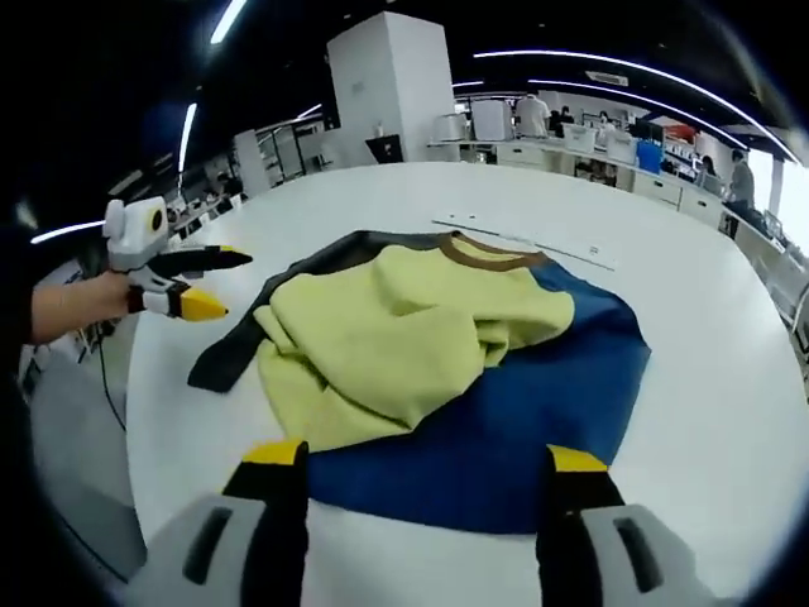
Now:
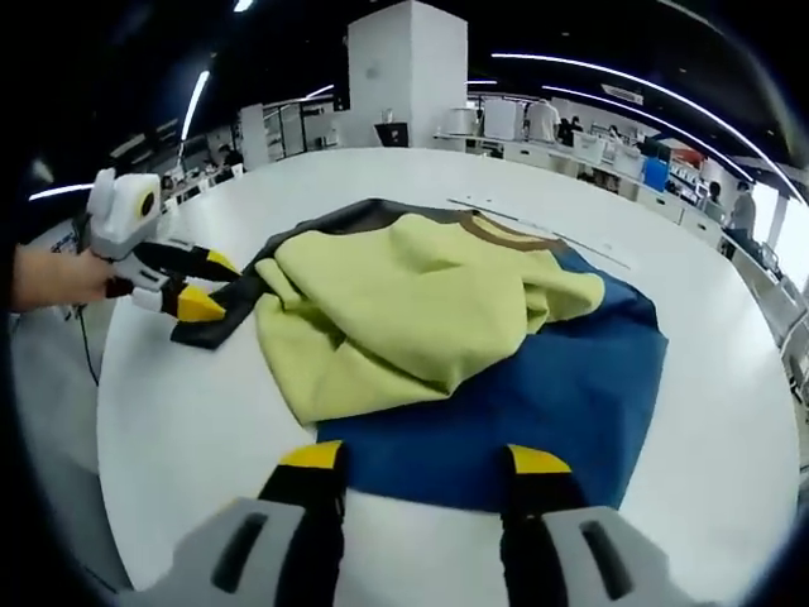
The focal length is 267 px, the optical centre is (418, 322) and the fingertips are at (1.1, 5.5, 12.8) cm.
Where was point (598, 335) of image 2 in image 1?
[572, 355]
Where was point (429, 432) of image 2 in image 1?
[401, 459]
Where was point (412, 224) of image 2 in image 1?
[390, 259]
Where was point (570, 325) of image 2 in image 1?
[541, 348]
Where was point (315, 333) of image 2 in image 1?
[306, 375]
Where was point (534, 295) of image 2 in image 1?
[494, 329]
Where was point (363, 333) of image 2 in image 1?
[340, 377]
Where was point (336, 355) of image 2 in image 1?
[323, 396]
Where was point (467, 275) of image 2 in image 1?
[431, 317]
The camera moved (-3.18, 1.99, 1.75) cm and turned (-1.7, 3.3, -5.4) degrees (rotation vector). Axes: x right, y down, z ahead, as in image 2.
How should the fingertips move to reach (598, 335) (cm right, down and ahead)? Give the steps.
Same point in image 1: (572, 355)
Lens distortion: too large to triangulate
Estimated depth ≈ 16.8 cm
Right of the camera ≈ 13.5 cm
Down from the camera ≈ 1.0 cm
From the fingertips = (right, down, depth) - fingertips = (13.5, 1.0, 16.8) - (1.1, 5.5, 12.8) = (12.4, -4.5, 4.0) cm
Would closing now pinch that exact spot? no
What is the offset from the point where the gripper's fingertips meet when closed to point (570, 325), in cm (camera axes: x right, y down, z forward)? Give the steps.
Same point in image 1: (541, 348)
Lens distortion: too large to triangulate
Estimated depth ≈ 17.6 cm
Right of the camera ≈ 11.3 cm
Down from the camera ≈ 0.2 cm
From the fingertips = (right, down, depth) - fingertips = (11.3, 0.2, 17.6) - (1.1, 5.5, 12.8) = (10.2, -5.3, 4.8) cm
Would closing now pinch that exact spot? no
